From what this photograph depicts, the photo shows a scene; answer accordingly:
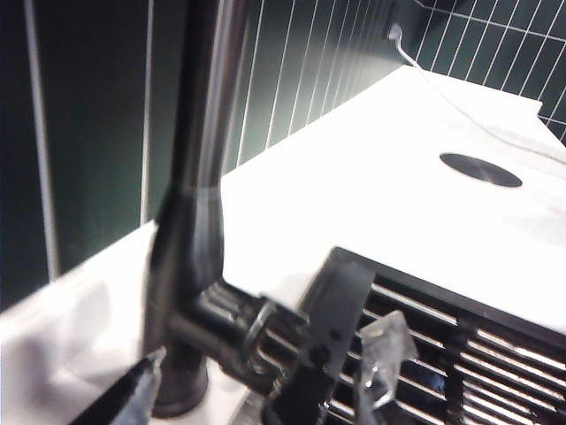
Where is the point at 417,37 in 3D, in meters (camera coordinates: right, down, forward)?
(0.559, -0.772, 1.773)

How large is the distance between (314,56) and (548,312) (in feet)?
1.367

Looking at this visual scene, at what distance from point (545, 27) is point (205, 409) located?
1974mm

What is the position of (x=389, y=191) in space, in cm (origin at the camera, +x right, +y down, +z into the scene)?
(15.5, -3.4, 62.8)

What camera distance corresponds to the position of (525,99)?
68.52 inches

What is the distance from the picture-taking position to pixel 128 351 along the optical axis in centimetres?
26.9

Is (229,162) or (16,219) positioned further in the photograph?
(229,162)

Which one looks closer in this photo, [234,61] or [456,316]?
[234,61]

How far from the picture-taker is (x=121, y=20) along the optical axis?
0.213 m

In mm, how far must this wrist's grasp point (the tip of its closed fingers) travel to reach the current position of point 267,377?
104

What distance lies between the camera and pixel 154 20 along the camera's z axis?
0.236 metres

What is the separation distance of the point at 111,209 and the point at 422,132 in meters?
0.902

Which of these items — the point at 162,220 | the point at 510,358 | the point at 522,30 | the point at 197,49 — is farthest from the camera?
the point at 522,30

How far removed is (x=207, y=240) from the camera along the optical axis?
7.58 inches

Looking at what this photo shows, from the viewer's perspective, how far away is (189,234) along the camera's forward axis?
187 mm

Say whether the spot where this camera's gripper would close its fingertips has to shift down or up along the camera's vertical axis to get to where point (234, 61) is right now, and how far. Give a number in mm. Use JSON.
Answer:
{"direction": "up", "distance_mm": 99}

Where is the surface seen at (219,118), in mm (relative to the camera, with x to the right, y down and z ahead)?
(-30, -40, 168)

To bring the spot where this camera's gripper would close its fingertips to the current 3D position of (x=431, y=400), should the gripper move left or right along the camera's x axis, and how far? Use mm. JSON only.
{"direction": "right", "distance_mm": 141}

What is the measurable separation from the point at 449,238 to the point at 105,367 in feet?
1.409

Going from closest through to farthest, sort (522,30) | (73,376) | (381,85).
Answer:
(73,376), (381,85), (522,30)

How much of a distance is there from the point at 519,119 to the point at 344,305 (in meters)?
1.459

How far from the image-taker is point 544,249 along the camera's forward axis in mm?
561

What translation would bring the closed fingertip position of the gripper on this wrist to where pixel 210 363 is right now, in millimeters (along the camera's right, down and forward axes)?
(-46, 66, 184)

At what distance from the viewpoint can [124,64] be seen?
22.5cm

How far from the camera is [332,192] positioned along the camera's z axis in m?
0.580

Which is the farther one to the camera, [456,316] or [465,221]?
[465,221]

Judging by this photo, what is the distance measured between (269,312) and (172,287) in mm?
49
